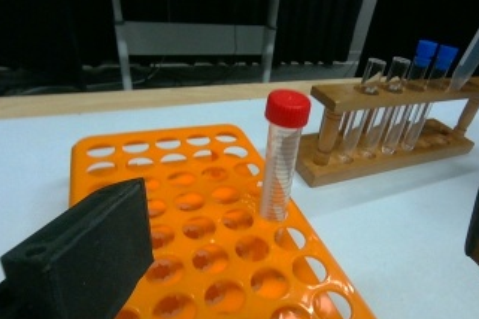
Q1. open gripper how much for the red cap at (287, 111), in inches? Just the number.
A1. 0.8

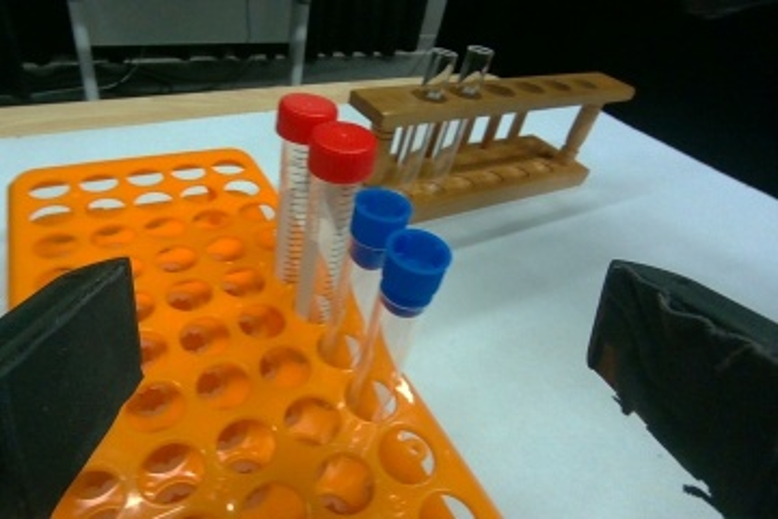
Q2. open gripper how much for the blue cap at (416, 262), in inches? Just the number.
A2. 0.6

